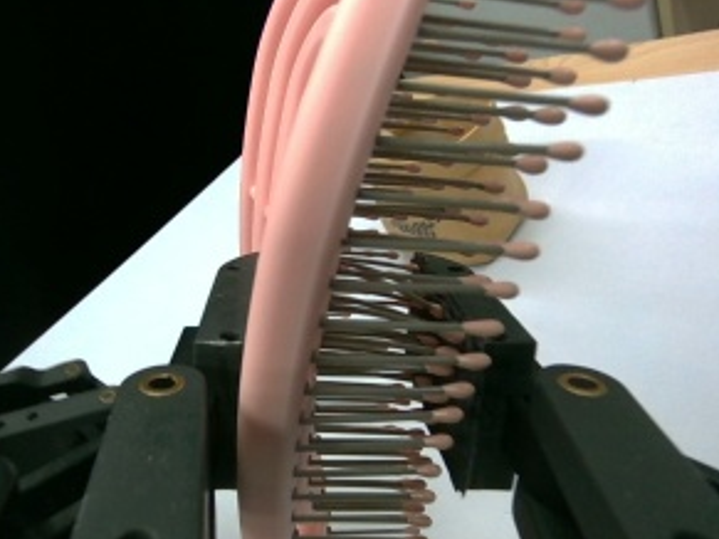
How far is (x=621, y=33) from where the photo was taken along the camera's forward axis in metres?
1.379

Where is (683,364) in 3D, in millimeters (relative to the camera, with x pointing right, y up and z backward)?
(124, -37, -223)

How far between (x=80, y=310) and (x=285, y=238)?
0.524 m

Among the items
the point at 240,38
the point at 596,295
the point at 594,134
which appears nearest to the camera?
the point at 596,295

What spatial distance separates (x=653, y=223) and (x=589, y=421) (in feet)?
0.812

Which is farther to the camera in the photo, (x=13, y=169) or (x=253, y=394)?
(x=13, y=169)

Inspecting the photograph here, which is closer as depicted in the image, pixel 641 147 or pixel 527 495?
pixel 527 495

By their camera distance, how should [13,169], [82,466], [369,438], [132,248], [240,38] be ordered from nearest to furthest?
[82,466]
[369,438]
[13,169]
[132,248]
[240,38]

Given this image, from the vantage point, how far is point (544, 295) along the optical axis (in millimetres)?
277

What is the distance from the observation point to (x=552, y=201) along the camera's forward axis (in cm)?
32.8

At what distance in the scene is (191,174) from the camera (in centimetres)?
151.9

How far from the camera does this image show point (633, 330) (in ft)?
0.795

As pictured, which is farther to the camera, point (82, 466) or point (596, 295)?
point (596, 295)

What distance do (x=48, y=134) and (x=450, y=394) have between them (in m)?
1.354

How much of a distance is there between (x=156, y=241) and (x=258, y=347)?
1.741 feet

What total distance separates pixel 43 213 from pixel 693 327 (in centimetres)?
130.5

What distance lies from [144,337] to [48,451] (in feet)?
0.900

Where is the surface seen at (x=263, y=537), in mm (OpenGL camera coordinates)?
(-14, -39, -76)

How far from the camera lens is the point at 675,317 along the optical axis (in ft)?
0.786

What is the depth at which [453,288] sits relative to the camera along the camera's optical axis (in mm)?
85

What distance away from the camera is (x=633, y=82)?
384 millimetres

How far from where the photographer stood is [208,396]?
7.6cm

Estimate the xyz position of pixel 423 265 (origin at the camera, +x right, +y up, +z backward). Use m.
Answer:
(0.010, 0.001, -0.090)
